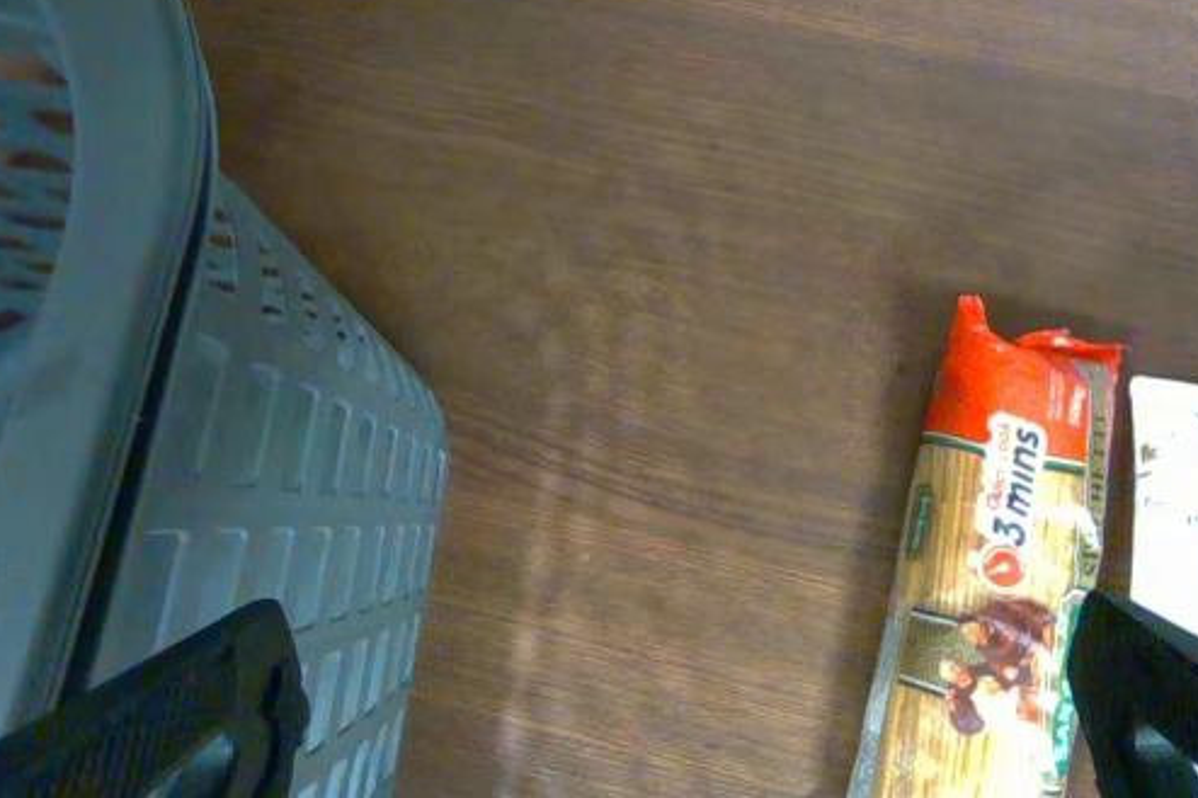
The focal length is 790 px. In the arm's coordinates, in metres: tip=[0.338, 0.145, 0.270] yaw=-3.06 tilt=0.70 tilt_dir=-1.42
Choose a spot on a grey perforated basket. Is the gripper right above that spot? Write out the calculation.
Grey perforated basket: pixel (56, 411)
Spot straight below the gripper: (718, 579)
Offset right in the picture ~ -0.070 m
Offset up in the picture ~ 0.025 m
Picture right, in the arm's axes = (cos(yaw), sin(yaw)) = (cos(-3.06), sin(-3.06)) = (-0.997, -0.082)
Picture up, in the arm's axes = (-sin(yaw), cos(yaw)) = (0.082, -0.997)
Move = offset right * picture right + offset up * picture up = -0.070 * (-0.997, -0.082) + 0.025 * (0.082, -0.997) = (0.072, -0.019) m
Goal = tip + move = (0.338, 0.145) + (0.072, -0.019) = (0.410, 0.126) m
Distance to move = sqrt(0.072**2 + (-0.019)**2) = 0.074 m
Lined up (within 0.02 m)? 0.074 >= 0.02, so no
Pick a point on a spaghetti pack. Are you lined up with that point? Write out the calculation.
Spaghetti pack: pixel (993, 580)
Spot straight below the gripper: (718, 579)
Offset right in the picture ~ 0.114 m
Offset up in the picture ~ 0.002 m
Picture right, in the arm's axes = (cos(yaw), sin(yaw)) = (cos(-3.06), sin(-3.06)) = (-0.997, -0.082)
Picture up, in the arm's axes = (-sin(yaw), cos(yaw)) = (0.082, -0.997)
Move = offset right * picture right + offset up * picture up = 0.114 * (-0.997, -0.082) + 0.002 * (0.082, -0.997) = (-0.113, -0.011) m
Goal = tip + move = (0.338, 0.145) + (-0.113, -0.011) = (0.225, 0.134) m
Distance to move = sqrt((-0.113)**2 + (-0.011)**2) = 0.114 m
Lined up (within 0.02 m)? 0.114 >= 0.02, so no
